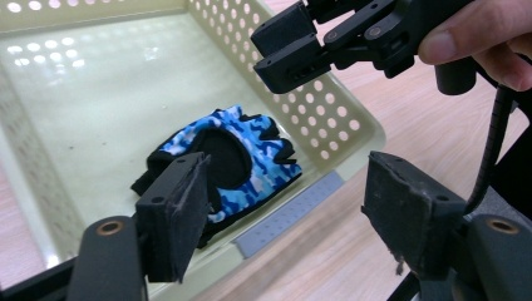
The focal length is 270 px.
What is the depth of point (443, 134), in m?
0.371
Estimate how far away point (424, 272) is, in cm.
7.0
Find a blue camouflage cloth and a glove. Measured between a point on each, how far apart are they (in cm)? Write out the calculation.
Blue camouflage cloth: at (270, 177), depth: about 22.7 cm
Glove: at (251, 169), depth: about 21.9 cm
Offset across the image: about 1.7 cm
Depth offset = 22.7 - 21.9 = 0.8 cm
Total distance = sqrt(offset across the image^2 + depth offset^2) = sqrt(1.7^2 + 0.8^2) = 1.9 cm
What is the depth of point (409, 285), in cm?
23.6
